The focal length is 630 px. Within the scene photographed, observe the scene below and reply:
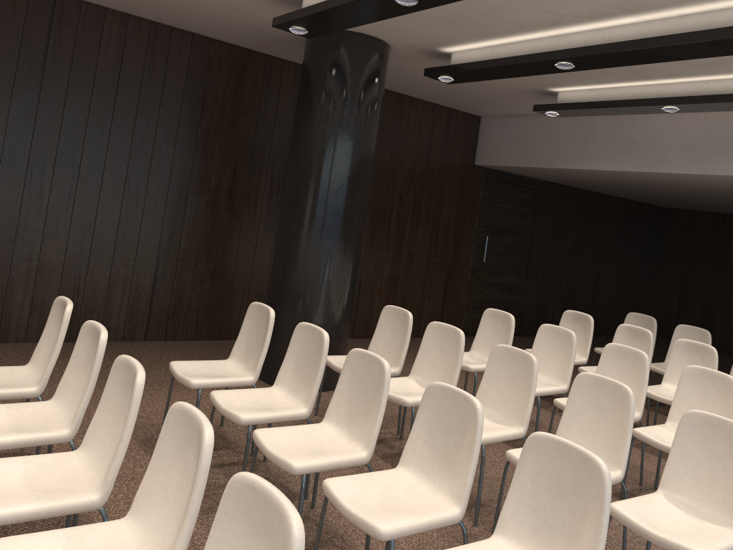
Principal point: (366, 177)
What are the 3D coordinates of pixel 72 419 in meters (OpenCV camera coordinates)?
(-1.33, 1.09, 2.85)

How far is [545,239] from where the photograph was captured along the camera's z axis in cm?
997

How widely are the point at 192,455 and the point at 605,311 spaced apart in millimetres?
10329

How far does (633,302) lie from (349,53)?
8.64 meters

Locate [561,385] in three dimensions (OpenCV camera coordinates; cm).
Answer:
(153, 163, 492)

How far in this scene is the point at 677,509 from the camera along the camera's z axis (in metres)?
2.92

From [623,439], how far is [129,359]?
98.7 inches

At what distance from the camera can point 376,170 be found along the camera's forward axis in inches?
311

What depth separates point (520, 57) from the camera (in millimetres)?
4923

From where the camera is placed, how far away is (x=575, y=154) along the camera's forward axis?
7.63 m

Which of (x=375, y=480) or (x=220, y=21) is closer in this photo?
(x=375, y=480)

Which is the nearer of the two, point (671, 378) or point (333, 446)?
point (333, 446)

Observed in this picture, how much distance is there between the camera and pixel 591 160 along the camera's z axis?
7.44 meters

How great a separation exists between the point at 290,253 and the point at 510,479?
2.48 metres

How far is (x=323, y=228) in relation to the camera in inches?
214

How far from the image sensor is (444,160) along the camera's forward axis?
338 inches

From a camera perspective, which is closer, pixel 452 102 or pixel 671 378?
pixel 671 378

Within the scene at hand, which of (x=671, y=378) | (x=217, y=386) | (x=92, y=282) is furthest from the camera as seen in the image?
(x=92, y=282)

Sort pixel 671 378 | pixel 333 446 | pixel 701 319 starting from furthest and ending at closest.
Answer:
pixel 701 319
pixel 671 378
pixel 333 446

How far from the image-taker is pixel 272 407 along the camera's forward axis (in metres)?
3.51

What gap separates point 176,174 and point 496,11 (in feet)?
11.9

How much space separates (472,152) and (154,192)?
177 inches

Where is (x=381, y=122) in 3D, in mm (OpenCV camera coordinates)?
(194, -706, 7915)
